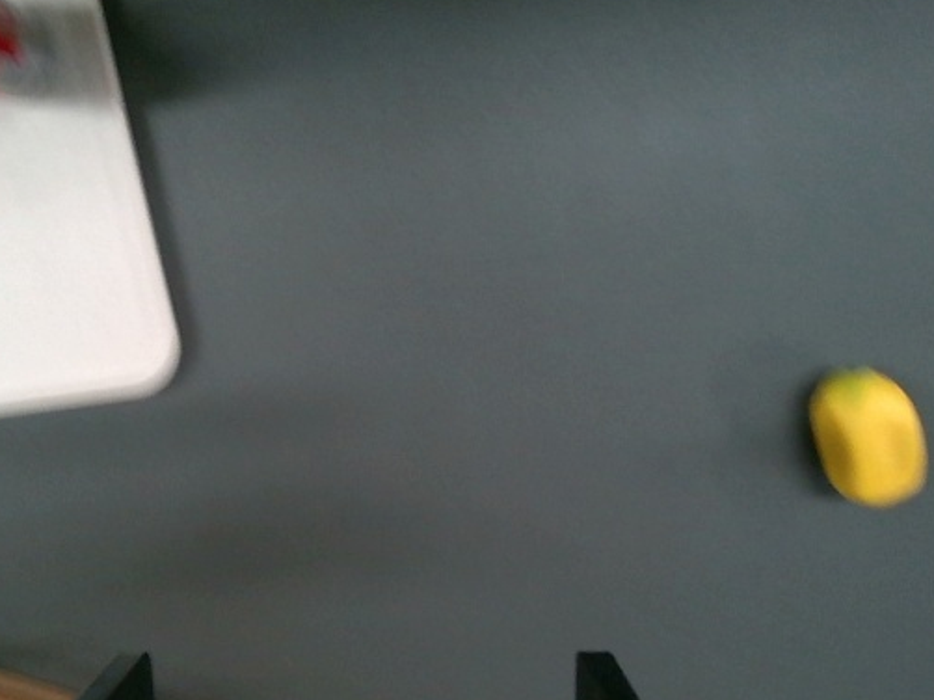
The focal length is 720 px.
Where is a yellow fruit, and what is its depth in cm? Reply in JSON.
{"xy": [866, 423], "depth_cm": 39.6}
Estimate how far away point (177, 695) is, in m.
0.520
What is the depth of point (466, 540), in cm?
47.3
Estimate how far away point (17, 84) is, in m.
0.385
